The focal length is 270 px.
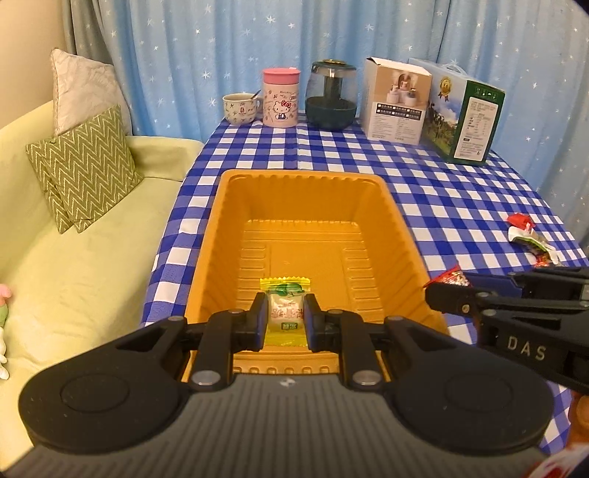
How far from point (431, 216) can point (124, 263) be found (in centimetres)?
80.6

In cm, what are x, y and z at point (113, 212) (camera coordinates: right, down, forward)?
(-65.3, -7.6, 88.8)

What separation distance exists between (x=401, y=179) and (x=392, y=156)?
9.5 cm

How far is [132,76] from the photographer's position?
91.6cm

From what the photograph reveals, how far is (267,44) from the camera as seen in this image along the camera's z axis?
0.747m

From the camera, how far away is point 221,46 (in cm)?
78.0

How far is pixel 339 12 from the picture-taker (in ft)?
2.050

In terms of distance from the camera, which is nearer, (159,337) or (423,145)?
(159,337)

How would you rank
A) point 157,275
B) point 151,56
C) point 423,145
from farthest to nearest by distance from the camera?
point 151,56 → point 423,145 → point 157,275

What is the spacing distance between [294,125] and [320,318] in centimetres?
59.2

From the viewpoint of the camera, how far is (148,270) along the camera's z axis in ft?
2.381

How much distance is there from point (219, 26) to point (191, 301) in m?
0.933

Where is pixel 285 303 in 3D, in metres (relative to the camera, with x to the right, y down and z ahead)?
(-0.001, 0.038, 0.144)

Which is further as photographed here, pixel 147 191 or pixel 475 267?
pixel 147 191

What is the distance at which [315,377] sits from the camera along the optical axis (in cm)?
6.1

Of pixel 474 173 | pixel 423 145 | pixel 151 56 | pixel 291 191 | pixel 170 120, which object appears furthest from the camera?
pixel 170 120

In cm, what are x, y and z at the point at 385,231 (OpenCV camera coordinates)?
(11.4, -0.1, 30.2)

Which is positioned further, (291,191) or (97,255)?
(97,255)

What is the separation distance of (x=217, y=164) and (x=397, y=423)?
0.487 meters

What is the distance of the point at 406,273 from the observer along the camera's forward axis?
0.251 meters

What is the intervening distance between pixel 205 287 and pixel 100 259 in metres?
0.729

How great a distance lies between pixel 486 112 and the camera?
43.6cm

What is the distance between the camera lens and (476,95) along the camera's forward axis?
0.414 m
